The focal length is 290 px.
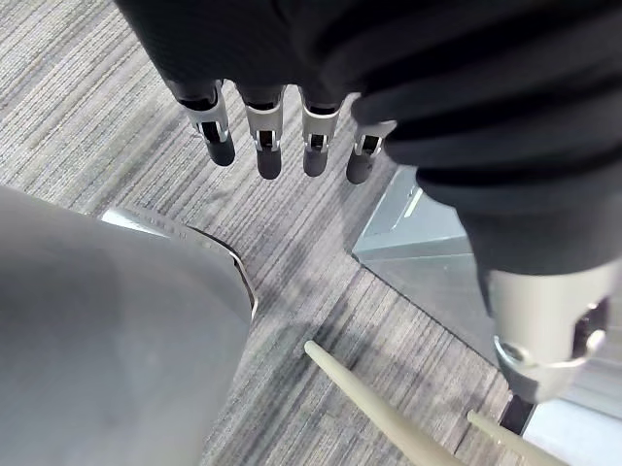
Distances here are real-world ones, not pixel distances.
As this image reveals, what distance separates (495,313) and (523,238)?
38mm

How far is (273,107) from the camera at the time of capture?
137 mm

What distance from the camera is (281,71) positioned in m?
0.065

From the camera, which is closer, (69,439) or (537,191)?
(537,191)

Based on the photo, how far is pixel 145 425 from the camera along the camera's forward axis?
0.109m

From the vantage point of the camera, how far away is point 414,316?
2.031ft

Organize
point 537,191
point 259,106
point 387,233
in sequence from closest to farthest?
point 537,191 < point 259,106 < point 387,233

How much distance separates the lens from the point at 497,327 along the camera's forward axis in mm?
96

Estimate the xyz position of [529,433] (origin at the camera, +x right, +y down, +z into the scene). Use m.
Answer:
(0.456, 0.416, 0.635)

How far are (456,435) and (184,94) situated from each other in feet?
2.436

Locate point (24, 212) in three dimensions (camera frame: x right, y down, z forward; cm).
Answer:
(-9.5, -1.0, 9.4)

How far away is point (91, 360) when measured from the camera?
93mm

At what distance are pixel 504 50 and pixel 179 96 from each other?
0.091m

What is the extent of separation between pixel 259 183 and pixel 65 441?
52.8 cm

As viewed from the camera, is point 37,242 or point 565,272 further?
point 37,242

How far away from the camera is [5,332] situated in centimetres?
7.2

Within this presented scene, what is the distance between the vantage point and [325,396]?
22.18 inches

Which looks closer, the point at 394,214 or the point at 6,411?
the point at 6,411

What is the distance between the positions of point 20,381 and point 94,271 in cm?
3.9

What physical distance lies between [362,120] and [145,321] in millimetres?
111

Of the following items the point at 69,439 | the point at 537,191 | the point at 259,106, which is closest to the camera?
the point at 537,191

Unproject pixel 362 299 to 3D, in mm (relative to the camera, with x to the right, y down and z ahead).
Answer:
(89, 117, 596)

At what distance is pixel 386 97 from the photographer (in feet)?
0.187
